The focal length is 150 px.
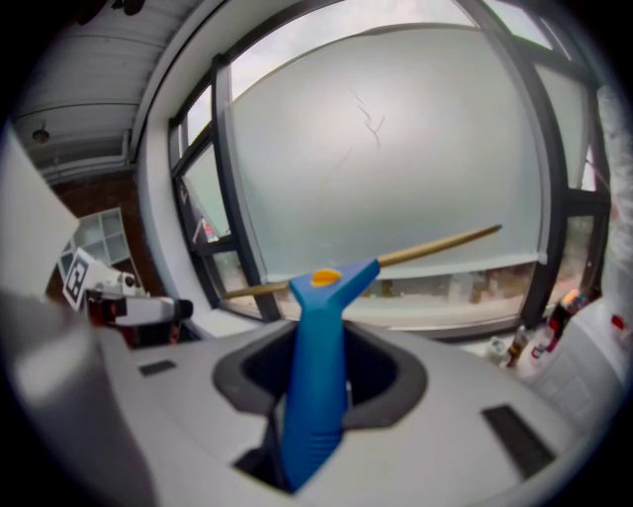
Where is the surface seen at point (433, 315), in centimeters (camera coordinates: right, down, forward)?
(69.1, 39.8, 73.3)

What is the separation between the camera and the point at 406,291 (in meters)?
0.878

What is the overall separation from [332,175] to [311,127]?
26.8 centimetres

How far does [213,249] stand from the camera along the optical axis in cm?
106.9

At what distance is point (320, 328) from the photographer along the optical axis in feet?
0.273

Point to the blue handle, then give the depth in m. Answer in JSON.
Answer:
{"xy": [317, 366], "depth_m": 0.074}

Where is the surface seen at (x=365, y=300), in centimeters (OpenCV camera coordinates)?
(32.2, 36.1, 100.6)

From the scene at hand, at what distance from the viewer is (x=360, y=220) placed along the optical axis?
2.083ft

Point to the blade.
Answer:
[439, 242]

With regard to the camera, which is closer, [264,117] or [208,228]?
[264,117]

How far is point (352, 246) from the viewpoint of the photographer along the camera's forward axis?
2.251 feet

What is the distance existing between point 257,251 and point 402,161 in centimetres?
93.5

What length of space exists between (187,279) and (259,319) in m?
0.909

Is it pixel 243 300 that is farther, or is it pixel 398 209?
pixel 243 300

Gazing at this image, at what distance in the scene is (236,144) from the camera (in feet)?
2.514

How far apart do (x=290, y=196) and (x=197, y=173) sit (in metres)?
1.143

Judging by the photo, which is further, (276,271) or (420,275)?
(276,271)

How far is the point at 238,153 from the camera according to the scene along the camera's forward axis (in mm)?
783

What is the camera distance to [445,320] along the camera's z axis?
661 mm
